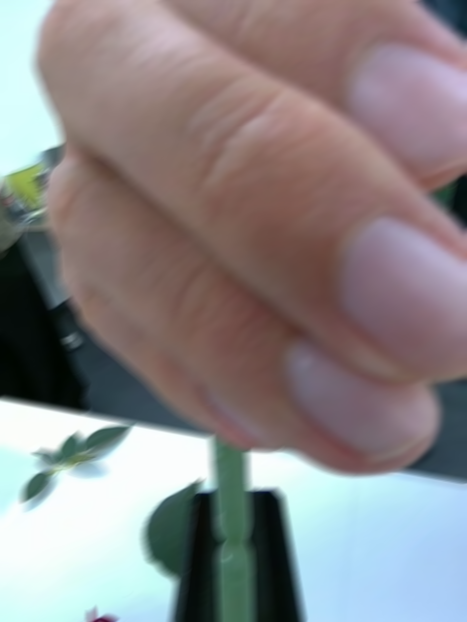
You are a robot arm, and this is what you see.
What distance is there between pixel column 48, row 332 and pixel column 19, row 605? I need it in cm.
around 103.4 cm

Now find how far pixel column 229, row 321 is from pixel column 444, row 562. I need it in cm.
around 42.6 cm

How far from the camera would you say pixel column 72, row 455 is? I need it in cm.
around 54.7 cm

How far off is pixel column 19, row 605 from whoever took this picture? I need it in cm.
around 39.6 cm

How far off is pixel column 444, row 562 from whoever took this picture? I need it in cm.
around 35.5 cm

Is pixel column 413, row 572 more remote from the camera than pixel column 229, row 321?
yep

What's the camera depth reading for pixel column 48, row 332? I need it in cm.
around 131.8 cm

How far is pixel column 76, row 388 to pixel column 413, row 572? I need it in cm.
around 137.7 cm

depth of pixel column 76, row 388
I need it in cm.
around 149.3 cm

